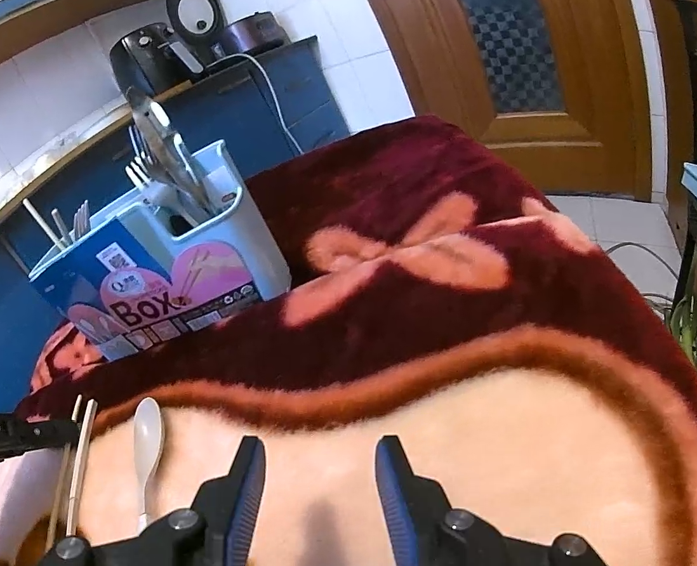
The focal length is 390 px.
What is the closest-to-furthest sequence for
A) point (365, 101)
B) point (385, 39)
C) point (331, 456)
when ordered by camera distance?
point (331, 456) < point (385, 39) < point (365, 101)

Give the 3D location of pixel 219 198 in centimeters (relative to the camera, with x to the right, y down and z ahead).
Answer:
(-9.7, -6.7, 28.3)

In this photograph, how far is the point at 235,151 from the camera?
1.022 metres

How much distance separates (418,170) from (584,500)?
30.1 centimetres

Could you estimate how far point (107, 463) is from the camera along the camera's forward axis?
0.193 m

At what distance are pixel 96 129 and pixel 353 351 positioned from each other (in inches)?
43.18

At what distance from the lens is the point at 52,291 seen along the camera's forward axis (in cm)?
24.2

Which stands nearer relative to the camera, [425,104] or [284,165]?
[284,165]

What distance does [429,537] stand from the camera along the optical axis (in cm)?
6.8

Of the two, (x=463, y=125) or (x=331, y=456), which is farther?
(x=463, y=125)

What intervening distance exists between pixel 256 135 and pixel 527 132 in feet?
2.962

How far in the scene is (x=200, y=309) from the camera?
0.877 ft

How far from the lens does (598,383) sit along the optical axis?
0.132 meters

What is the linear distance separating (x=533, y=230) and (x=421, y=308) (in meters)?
0.092

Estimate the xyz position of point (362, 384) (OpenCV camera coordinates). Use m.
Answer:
(0.007, 0.047, 0.179)

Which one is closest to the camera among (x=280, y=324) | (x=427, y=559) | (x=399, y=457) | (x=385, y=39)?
(x=427, y=559)

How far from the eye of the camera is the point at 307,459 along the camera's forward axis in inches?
6.12

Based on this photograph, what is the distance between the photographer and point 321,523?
129mm

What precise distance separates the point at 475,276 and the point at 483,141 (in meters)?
1.279

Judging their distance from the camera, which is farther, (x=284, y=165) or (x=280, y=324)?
(x=284, y=165)

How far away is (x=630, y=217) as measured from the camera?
1.075 metres

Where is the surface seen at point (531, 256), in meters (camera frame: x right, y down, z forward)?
(0.104, -0.018, 0.205)

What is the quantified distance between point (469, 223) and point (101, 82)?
1.441 meters
